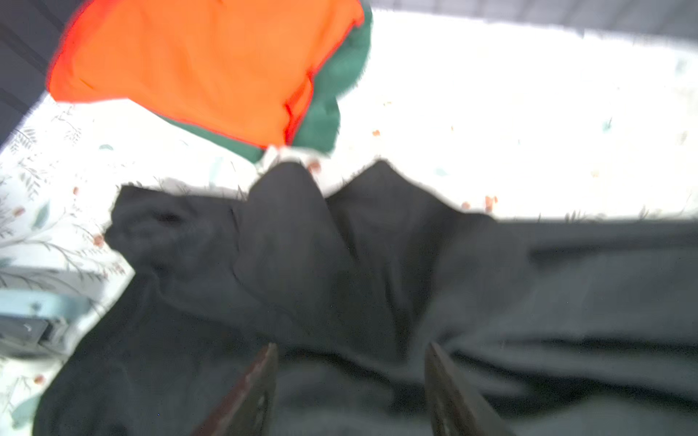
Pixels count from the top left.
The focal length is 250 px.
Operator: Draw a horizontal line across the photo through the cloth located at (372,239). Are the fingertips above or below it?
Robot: below
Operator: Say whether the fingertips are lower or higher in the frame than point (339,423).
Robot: higher
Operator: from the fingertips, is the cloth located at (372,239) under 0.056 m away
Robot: no
